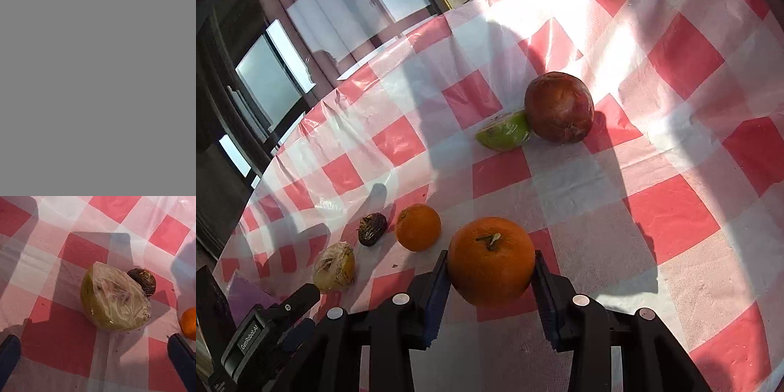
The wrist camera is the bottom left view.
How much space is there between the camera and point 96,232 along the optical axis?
244 millimetres

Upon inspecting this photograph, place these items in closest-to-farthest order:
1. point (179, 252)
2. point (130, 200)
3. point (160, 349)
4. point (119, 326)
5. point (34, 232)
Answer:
1. point (119, 326)
2. point (160, 349)
3. point (34, 232)
4. point (130, 200)
5. point (179, 252)

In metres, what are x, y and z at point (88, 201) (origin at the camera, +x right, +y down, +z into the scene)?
(-0.012, -0.125, 0.220)

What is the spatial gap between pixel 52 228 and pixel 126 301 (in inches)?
5.50

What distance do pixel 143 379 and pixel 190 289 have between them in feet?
0.669

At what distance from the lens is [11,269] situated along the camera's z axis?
0.152 m

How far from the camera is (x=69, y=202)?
21.7cm

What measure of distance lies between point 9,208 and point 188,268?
0.987ft

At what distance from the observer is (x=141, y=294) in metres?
0.162

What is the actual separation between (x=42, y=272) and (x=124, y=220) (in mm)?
148

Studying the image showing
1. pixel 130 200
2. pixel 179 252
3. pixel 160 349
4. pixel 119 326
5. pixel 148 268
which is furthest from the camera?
pixel 179 252

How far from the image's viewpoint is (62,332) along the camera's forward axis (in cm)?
13.9

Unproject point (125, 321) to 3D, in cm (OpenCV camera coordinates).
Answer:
(2.1, 2.1, 13.2)

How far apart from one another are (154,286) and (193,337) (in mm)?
81

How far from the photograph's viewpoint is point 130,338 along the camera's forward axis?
165 millimetres

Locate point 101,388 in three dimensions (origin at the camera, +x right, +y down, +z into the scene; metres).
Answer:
(0.003, 0.072, 0.123)

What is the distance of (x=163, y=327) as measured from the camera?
0.194m

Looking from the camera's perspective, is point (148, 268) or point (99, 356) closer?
point (99, 356)

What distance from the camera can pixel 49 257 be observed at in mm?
181

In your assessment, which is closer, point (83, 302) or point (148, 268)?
point (83, 302)

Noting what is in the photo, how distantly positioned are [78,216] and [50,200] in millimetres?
46

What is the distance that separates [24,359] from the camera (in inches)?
4.41
